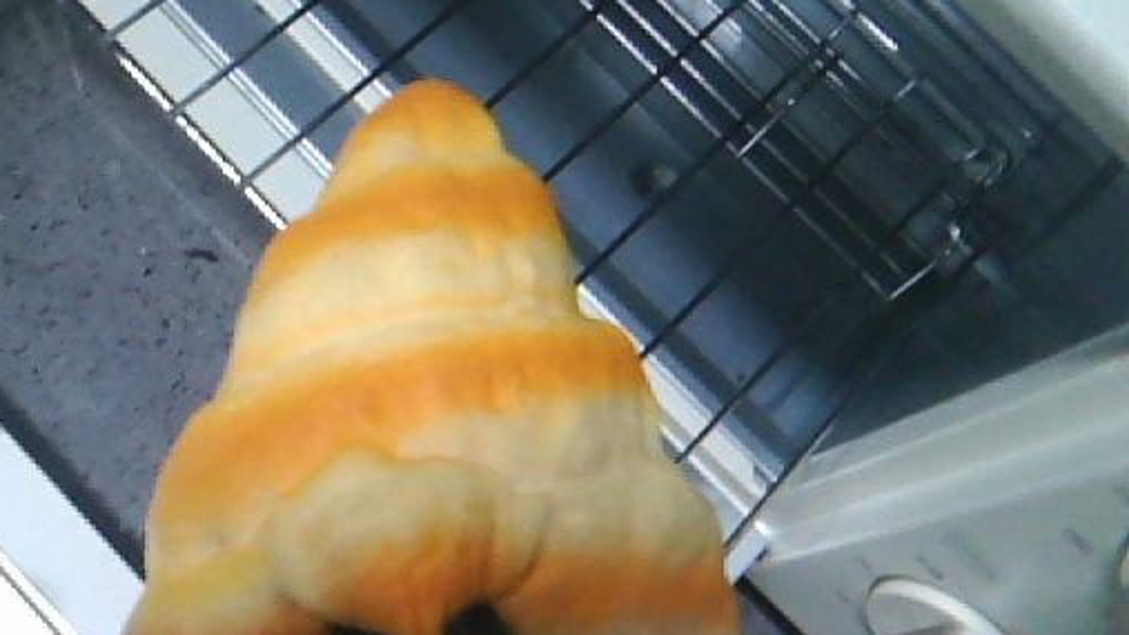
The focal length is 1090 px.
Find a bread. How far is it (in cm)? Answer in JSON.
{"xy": [424, 442], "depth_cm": 11.5}
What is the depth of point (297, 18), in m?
0.302
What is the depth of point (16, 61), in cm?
32.7
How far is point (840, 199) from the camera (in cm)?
32.8
